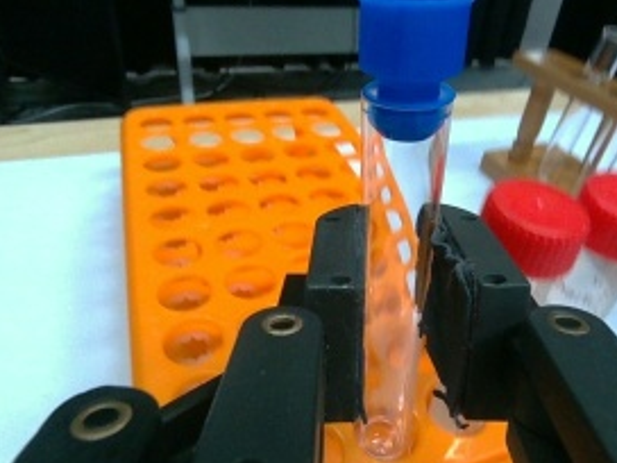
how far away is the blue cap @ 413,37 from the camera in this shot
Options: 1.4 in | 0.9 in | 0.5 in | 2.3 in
2.3 in
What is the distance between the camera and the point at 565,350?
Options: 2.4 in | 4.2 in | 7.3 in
2.4 in
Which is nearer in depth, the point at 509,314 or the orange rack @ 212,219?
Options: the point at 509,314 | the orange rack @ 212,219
the point at 509,314
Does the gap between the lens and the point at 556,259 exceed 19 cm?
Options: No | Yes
No
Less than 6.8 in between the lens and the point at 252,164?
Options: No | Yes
No
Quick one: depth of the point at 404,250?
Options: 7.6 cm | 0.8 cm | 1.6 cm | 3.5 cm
7.6 cm
